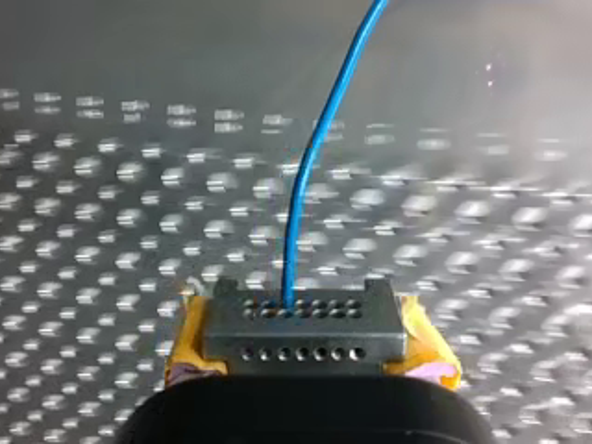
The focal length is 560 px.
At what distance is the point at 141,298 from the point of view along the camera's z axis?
0.820ft

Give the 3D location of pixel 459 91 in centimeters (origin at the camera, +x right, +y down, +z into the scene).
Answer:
(5.8, -4.6, 20.0)

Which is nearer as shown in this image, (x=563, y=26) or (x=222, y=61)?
(x=563, y=26)

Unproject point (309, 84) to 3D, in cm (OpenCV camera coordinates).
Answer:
(0.5, -5.2, 21.1)

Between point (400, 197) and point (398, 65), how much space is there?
0.158ft

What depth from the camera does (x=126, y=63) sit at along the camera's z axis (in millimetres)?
224

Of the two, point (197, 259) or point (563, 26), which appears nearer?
point (563, 26)

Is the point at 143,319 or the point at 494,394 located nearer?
the point at 494,394

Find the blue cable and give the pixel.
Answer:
(296, 213)

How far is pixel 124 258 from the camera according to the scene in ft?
0.808

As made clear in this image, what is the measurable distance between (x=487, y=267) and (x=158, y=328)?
145 mm

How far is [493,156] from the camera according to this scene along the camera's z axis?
203 mm

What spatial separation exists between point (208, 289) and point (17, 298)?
0.318 feet

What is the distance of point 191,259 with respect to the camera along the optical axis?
9.44 inches

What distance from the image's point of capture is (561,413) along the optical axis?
0.223m

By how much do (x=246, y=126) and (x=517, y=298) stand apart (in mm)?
124

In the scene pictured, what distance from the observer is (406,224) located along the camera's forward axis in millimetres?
216

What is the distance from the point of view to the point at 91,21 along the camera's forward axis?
222mm
